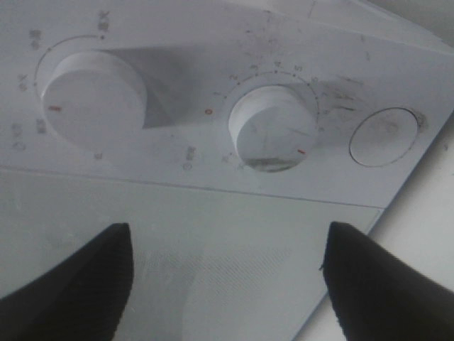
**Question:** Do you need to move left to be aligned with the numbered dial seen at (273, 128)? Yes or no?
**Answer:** No

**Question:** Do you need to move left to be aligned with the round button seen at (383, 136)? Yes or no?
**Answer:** No

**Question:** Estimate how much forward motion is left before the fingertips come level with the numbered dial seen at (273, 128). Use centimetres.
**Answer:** That'd be 4.1 cm.

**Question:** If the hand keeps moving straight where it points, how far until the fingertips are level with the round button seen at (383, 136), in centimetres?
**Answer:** About 6.9 cm, forward only.

